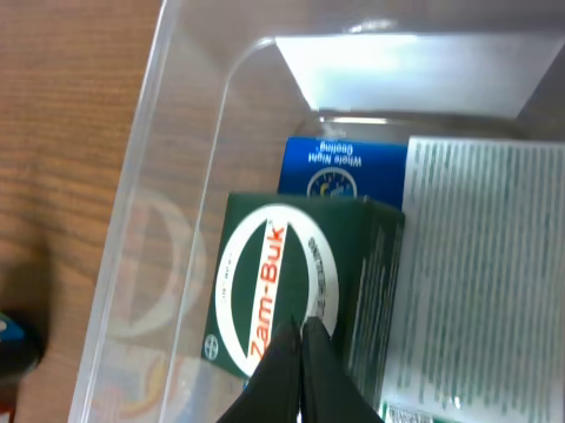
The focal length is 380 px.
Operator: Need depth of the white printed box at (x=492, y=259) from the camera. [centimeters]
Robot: 11.3 cm
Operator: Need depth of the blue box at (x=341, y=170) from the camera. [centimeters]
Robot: 15.3 cm
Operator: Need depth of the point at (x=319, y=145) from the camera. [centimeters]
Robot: 16.2 cm
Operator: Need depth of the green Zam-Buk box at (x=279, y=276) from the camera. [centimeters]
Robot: 12.5 cm
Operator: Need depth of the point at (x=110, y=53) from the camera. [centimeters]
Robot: 25.2 cm
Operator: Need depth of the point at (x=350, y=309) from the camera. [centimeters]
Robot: 11.0 cm
